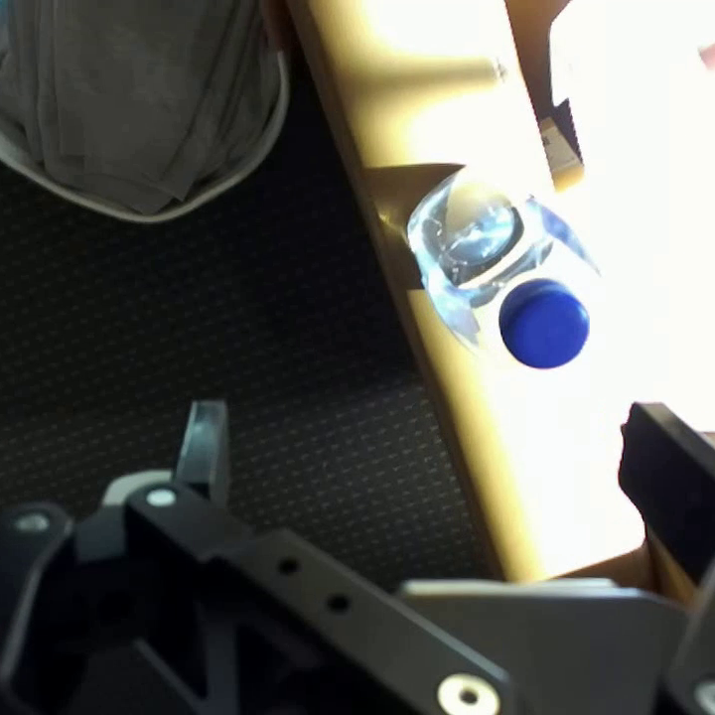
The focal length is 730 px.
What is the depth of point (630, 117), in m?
0.47
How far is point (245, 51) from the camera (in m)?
0.71
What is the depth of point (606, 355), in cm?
47.4
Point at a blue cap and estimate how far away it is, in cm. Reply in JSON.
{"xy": [541, 309], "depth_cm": 24.6}
